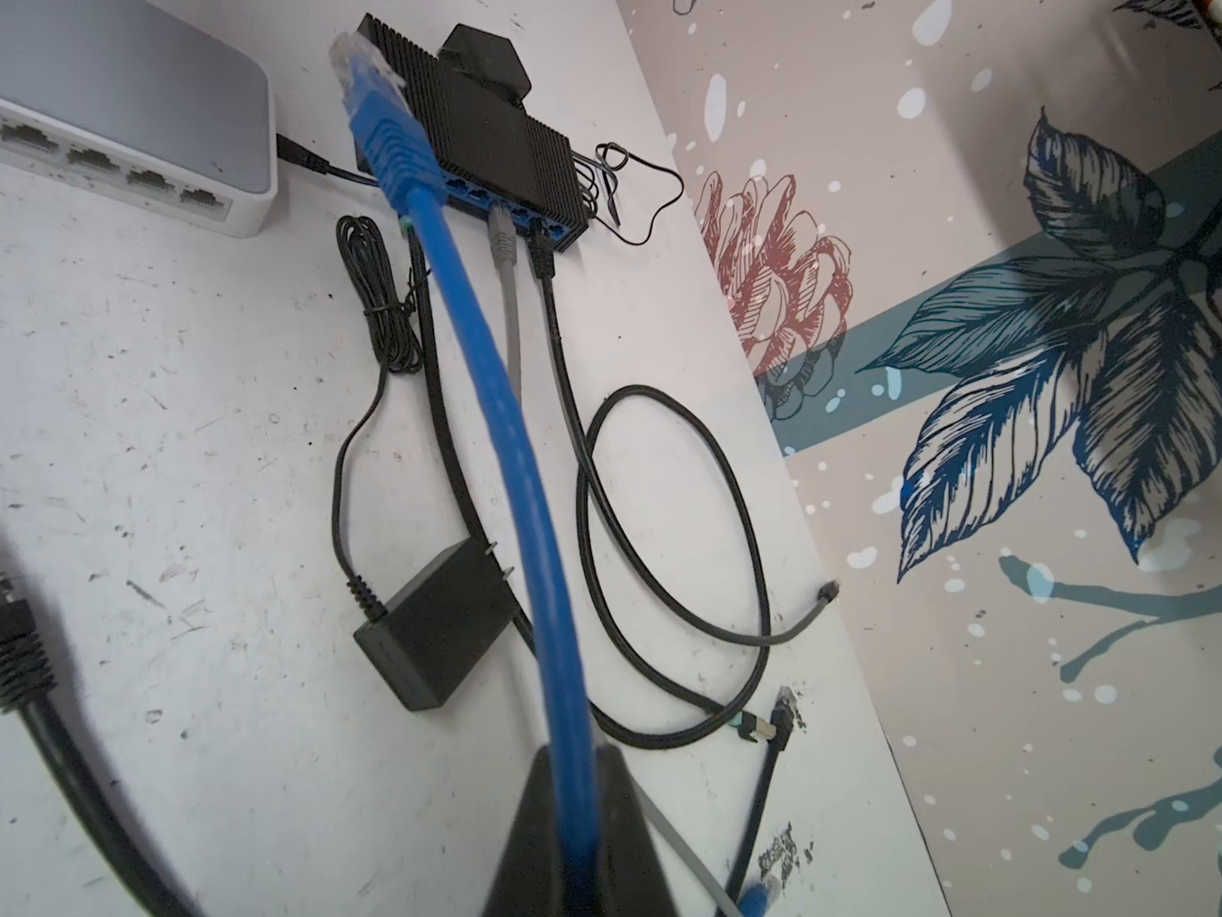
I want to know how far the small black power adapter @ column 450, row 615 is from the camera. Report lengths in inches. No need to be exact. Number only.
8
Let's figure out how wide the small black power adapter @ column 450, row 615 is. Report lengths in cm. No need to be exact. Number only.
4
